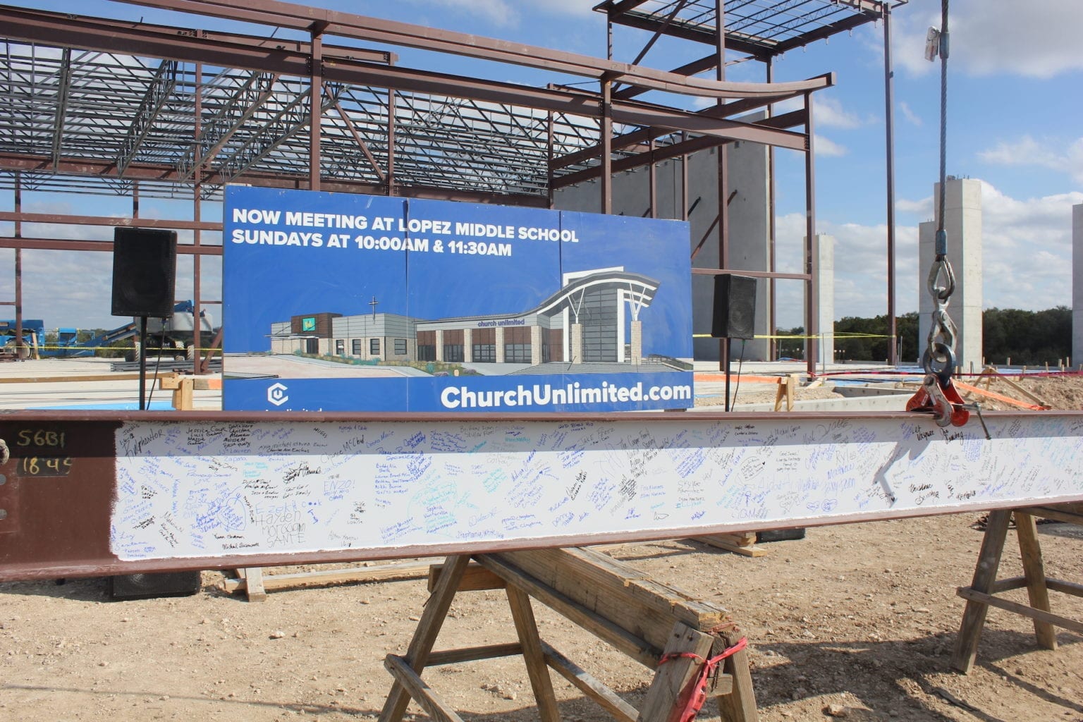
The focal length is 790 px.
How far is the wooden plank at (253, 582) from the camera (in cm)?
623.8
